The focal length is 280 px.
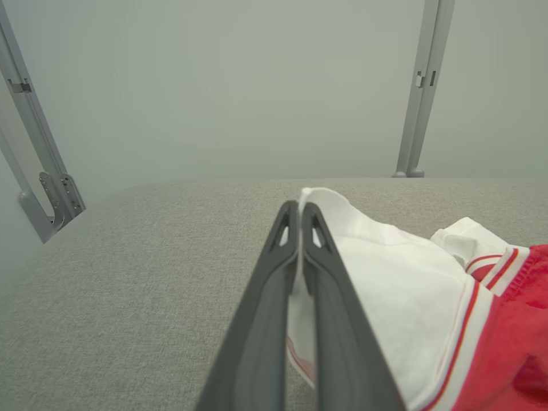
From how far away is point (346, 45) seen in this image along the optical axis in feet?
1.935

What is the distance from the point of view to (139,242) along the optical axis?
1.075 feet

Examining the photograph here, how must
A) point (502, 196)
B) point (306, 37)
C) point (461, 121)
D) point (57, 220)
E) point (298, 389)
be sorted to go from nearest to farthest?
point (298, 389)
point (502, 196)
point (306, 37)
point (461, 121)
point (57, 220)

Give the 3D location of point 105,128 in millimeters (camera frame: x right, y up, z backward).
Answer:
(-437, 202, -728)

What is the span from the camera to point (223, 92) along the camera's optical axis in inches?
26.01

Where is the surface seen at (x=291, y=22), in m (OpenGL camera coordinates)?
(0.037, 0.393, -0.575)

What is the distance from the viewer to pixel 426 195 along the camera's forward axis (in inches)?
15.05

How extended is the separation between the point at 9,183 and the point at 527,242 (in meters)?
0.985

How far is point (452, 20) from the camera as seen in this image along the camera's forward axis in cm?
55.6

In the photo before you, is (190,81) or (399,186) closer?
(399,186)

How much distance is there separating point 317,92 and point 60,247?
569mm

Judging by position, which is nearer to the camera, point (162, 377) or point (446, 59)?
point (162, 377)

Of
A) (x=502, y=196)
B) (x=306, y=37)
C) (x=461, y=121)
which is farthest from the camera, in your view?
(x=461, y=121)

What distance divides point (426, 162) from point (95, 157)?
35.81 inches

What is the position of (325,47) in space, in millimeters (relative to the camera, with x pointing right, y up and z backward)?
(115, 350, -594)

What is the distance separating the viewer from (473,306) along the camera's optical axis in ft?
0.452

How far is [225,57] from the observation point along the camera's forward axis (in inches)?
24.44

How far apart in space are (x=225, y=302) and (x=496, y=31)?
0.779m

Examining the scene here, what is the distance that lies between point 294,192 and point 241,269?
0.551 ft

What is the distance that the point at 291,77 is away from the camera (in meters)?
0.633

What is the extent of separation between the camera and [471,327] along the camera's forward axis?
0.435ft

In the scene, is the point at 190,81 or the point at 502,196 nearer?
the point at 502,196

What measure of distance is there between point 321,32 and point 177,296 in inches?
23.34
